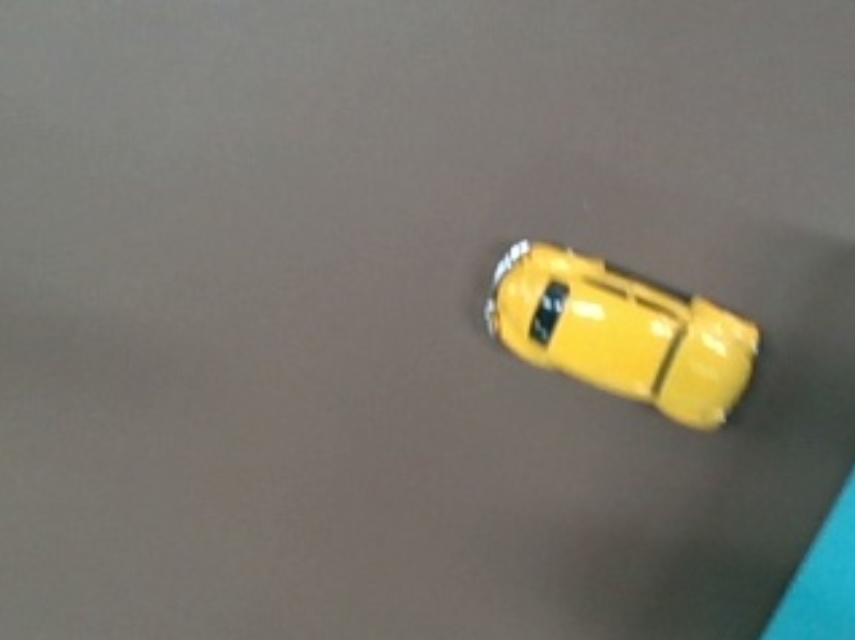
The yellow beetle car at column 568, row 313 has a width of 4.7 cm.
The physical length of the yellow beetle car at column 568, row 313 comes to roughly 10.7 cm.
